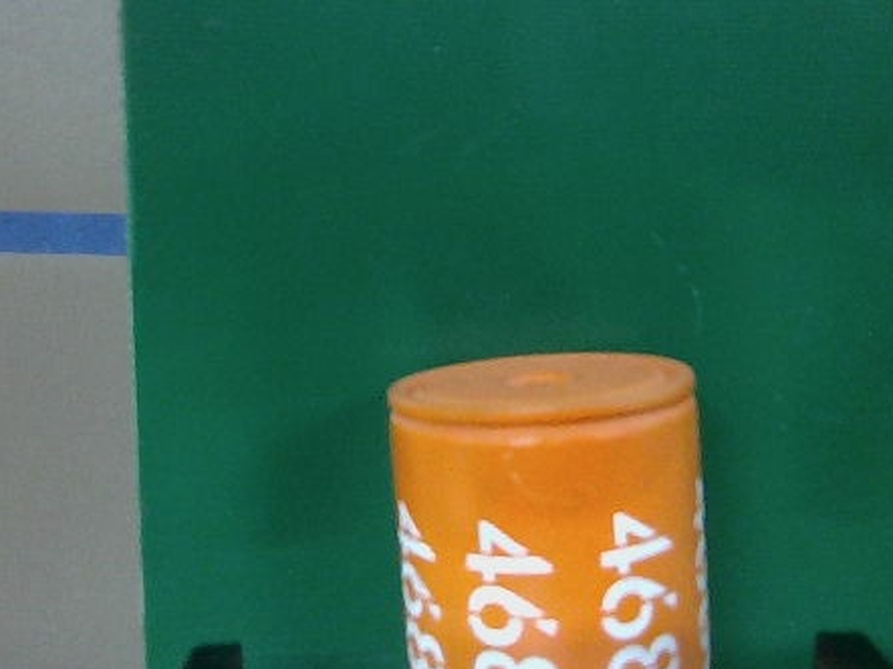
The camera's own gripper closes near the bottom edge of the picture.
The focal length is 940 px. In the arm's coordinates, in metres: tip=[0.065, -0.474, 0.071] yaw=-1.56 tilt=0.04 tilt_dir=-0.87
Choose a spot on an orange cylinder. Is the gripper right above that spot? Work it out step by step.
Orange cylinder: at (551, 518)
Where the gripper would land: (522, 659)
Error right in the image ≈ 0.001 m
Error up in the image ≈ 0.035 m
Image right, in the arm's axes = (cos(yaw), sin(yaw)) = (cos(-1.56), sin(-1.56)) = (0.011, -1.000)
Image up, in the arm's axes = (-sin(yaw), cos(yaw)) = (1.000, 0.011)
Move = error right · image right + error up · image up = 0.001 · (0.011, -1.000) + 0.035 · (1.000, 0.011) = (0.035, -0.001) m
Goal = tip + move = (0.065, -0.474) + (0.035, -0.001) = (0.100, -0.475) m
Length of the move = √(0.035² + (-0.001)²) = 0.035 m
Lined up (within 0.02 m)? 0.035 ≥ 0.02, so no
